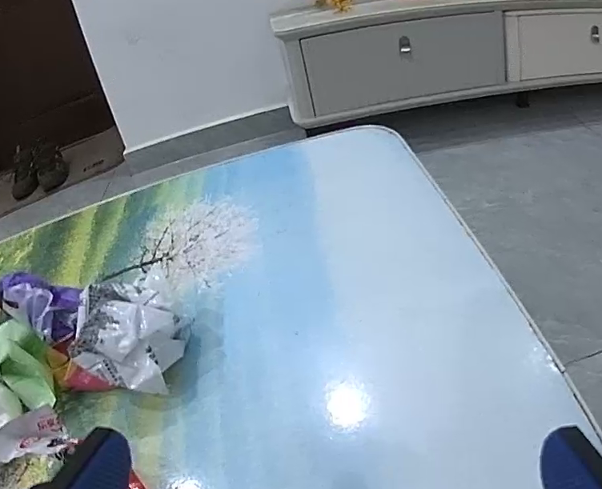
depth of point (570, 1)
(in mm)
about 1180 mm

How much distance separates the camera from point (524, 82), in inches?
about 52.5 in

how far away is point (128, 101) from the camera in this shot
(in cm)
about 156.2 cm

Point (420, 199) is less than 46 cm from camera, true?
yes

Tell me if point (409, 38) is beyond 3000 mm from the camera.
no

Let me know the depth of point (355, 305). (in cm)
about 27.0 cm

